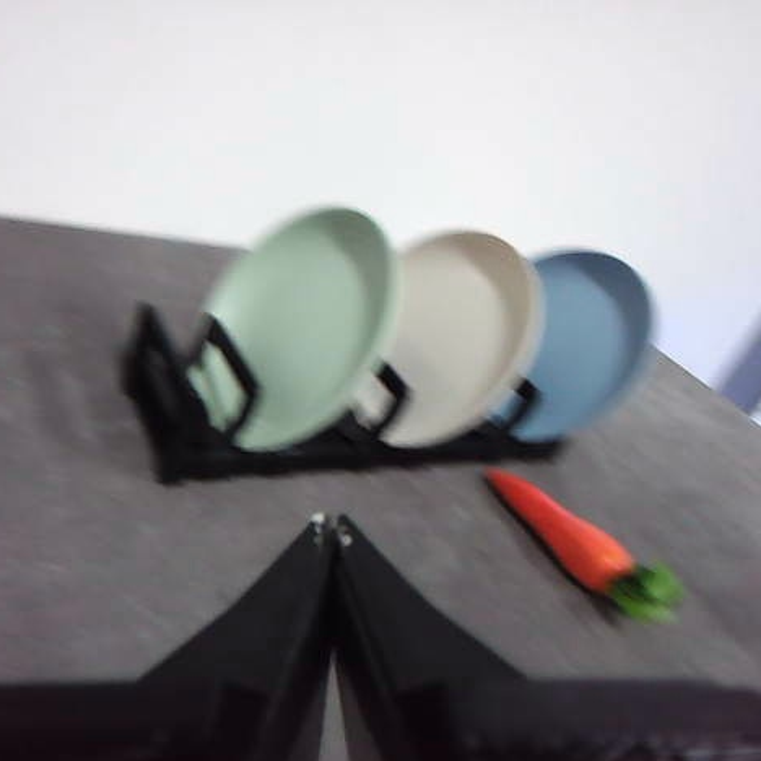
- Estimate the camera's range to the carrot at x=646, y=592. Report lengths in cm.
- 53.2 centimeters
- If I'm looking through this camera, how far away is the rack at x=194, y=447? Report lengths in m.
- 0.513 meters
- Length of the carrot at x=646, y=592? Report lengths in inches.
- 5.7 inches
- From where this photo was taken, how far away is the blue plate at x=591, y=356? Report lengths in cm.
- 70.3 centimeters
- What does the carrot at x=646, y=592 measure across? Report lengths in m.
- 0.042 meters
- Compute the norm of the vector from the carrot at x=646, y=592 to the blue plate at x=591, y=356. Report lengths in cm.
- 24.7 centimeters
